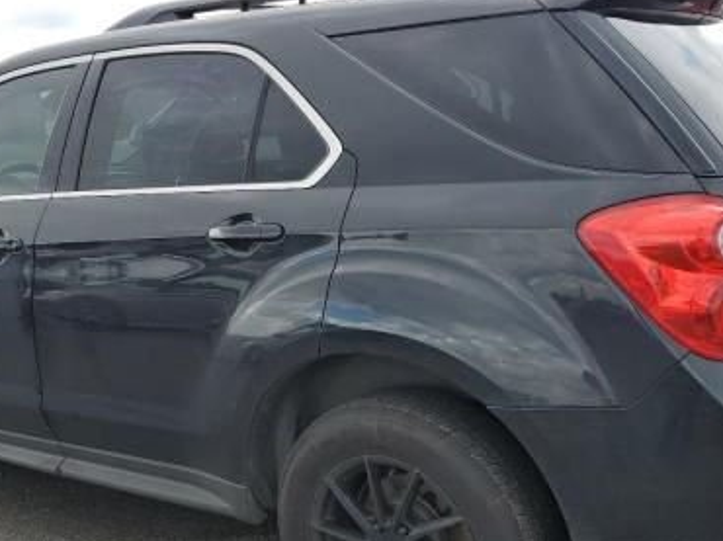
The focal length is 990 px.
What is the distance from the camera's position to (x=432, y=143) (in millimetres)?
2504

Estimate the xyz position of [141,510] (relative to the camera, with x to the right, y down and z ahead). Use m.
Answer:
(-0.86, 0.94, 3.79)

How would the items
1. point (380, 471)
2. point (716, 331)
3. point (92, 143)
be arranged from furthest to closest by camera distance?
point (92, 143)
point (380, 471)
point (716, 331)

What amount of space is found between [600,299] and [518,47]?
2.23 ft

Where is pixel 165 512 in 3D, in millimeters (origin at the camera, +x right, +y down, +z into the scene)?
(-761, 938, 3765)

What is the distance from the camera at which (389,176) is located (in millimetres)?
2537

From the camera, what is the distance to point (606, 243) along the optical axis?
2.20 metres

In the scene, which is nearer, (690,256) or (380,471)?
(690,256)

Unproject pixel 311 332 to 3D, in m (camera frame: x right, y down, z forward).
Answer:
(-0.13, 0.16, 2.54)

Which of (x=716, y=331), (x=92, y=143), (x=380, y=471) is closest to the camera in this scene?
(x=716, y=331)

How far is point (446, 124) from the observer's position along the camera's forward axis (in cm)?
250

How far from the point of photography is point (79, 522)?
3.71 m

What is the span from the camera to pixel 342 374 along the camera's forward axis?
2.67m

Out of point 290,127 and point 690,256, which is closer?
point 690,256

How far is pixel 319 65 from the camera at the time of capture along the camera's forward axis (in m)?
2.74

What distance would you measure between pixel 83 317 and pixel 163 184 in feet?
1.61

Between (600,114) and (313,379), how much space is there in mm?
1030

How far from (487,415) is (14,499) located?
2.38m

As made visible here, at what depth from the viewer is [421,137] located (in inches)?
99.4

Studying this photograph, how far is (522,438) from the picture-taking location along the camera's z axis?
2.30 meters

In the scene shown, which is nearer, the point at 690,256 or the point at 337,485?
the point at 690,256

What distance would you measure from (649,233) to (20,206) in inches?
81.4

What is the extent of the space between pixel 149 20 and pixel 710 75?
1866 mm
